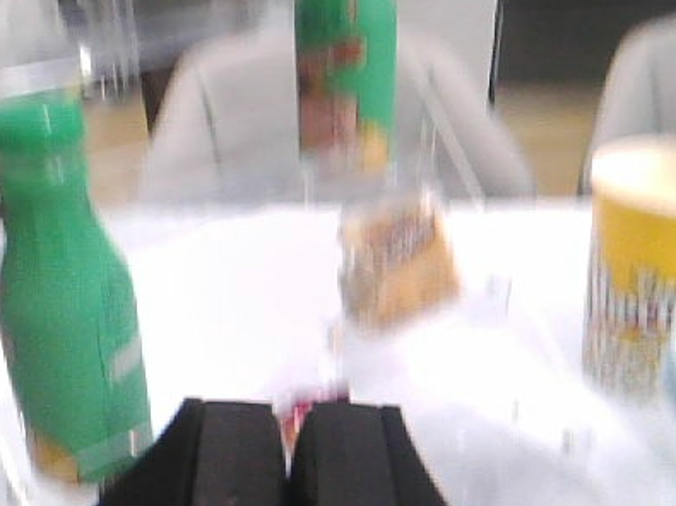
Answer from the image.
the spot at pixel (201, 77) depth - 106 cm
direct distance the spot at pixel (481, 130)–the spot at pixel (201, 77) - 36 cm
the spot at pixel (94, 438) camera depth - 40 cm
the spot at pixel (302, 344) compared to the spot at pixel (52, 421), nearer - the spot at pixel (52, 421)
